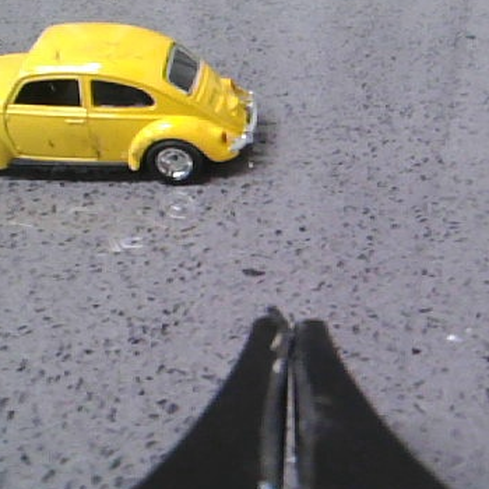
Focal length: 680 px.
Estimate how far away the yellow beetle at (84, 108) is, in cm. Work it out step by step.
Real size ≈ 4.8 cm
Edges: (83, 162), (88, 23)
Size in pixels = √((88 − 83)² + (162 − 23)²) = 139 px
Distance = focal length × real size / size in pixels = 680 × 4.8 / 139 = 23.5 cm
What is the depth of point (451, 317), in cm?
18.2
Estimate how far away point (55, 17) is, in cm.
33.5
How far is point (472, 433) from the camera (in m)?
0.155
